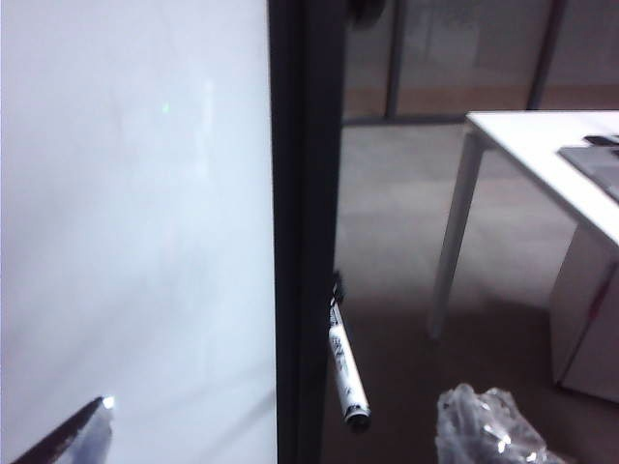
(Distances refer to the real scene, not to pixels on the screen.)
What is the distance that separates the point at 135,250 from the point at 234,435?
212 millimetres

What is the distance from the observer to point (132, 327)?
0.306 meters

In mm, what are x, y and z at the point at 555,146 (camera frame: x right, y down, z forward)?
(507, -178, 932)

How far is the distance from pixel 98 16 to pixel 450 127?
3.148 m

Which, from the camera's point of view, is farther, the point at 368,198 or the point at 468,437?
the point at 368,198

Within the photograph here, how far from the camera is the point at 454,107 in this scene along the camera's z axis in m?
2.972

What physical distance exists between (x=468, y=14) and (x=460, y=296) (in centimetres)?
185.9

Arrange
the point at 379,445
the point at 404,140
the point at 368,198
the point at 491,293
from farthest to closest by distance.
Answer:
the point at 404,140 → the point at 368,198 → the point at 491,293 → the point at 379,445

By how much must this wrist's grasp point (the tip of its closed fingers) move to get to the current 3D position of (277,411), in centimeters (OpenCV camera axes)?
(-2.4, 12.0, 28.8)

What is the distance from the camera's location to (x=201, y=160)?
0.826 ft

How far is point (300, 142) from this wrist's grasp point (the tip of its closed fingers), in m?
0.169

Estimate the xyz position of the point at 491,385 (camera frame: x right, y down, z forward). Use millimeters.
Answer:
(548, 479, 1370)

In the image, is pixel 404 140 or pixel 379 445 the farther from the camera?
pixel 404 140

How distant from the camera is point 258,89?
237mm

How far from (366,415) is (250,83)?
21.0 centimetres

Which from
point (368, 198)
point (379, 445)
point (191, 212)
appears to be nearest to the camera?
point (191, 212)

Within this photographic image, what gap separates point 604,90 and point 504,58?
2.435 feet

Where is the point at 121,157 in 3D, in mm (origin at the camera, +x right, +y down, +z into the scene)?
(-106, -40, 242)

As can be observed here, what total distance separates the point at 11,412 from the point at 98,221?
0.187 m

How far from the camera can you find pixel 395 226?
2.050 meters

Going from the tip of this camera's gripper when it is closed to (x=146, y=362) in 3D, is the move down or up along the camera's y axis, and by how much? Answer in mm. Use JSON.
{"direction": "down", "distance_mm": 60}

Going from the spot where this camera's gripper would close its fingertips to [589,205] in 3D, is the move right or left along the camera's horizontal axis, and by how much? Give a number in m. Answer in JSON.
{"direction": "right", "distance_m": 0.465}

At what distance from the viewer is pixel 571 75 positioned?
2.865 meters

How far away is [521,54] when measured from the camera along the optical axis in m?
2.786

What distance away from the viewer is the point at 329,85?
223 mm

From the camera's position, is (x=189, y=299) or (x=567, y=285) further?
(x=567, y=285)

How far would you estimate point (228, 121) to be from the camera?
9.57 inches
